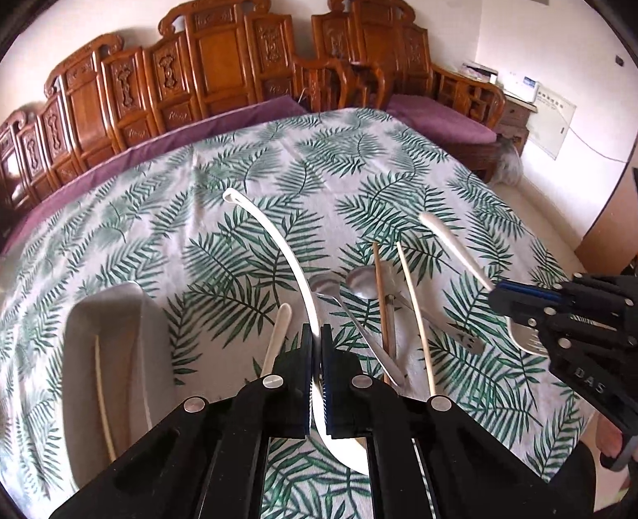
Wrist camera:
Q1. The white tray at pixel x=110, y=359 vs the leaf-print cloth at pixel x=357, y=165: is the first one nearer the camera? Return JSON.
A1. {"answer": true}

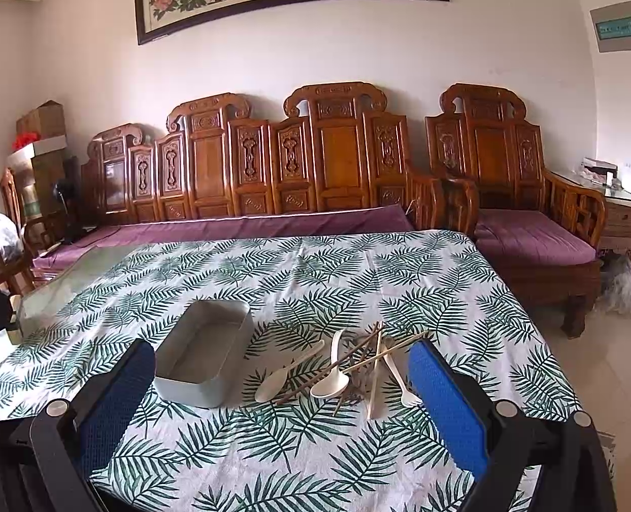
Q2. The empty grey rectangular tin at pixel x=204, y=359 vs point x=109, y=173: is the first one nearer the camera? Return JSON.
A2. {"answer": true}

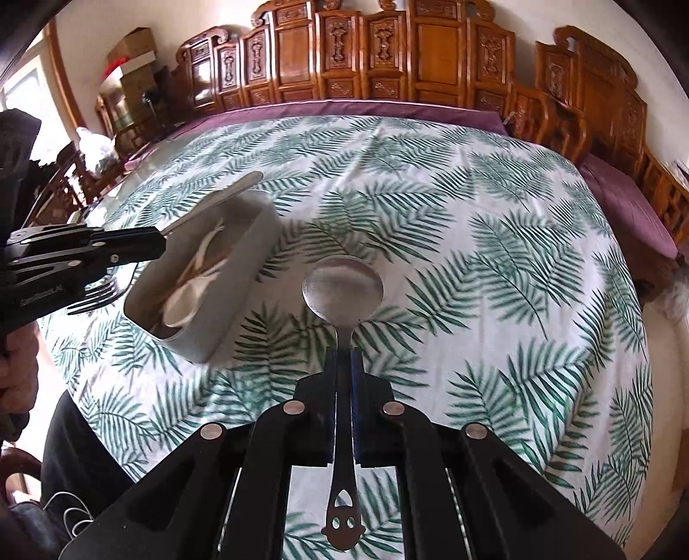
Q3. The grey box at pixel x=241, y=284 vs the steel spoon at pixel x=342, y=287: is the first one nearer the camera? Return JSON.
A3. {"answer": false}

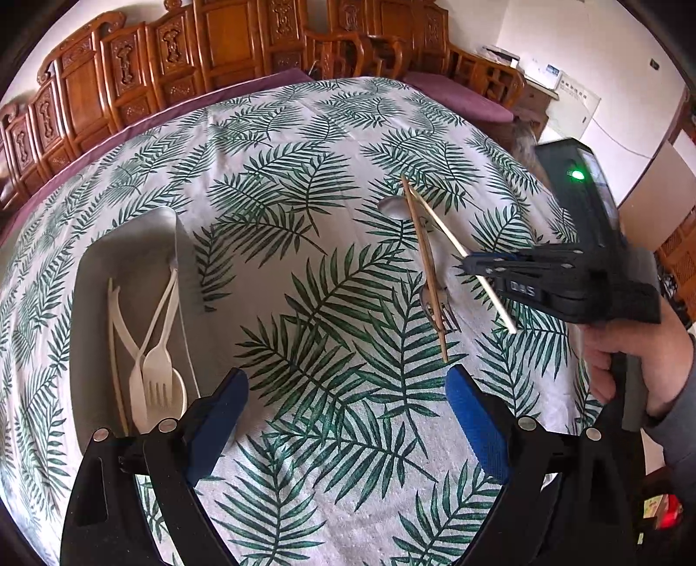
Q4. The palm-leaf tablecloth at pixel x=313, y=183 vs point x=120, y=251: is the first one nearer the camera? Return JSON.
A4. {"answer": false}

